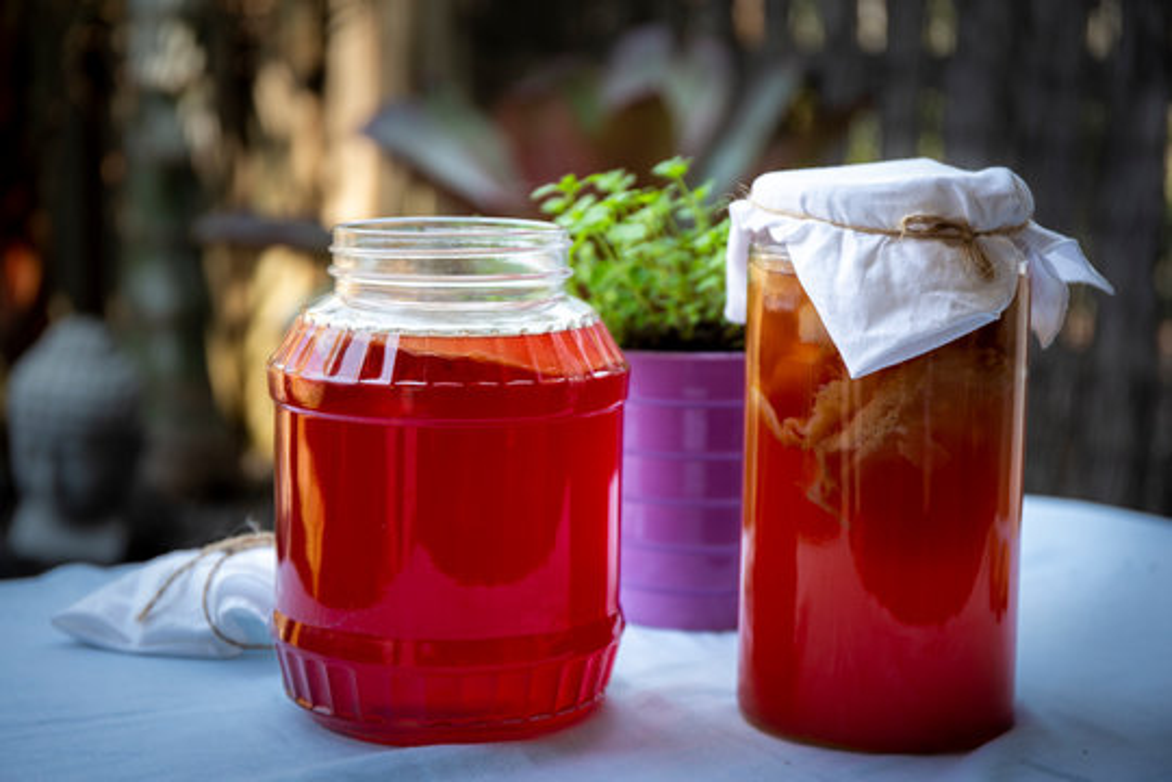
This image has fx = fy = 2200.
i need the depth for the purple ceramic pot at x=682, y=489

121.2 cm

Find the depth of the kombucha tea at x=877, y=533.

102.5 cm

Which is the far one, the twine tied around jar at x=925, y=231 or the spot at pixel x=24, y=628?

the spot at pixel x=24, y=628

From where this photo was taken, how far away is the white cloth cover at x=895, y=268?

100.5 cm

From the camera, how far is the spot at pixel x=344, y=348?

104.0 cm

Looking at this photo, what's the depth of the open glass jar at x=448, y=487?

102.2 cm

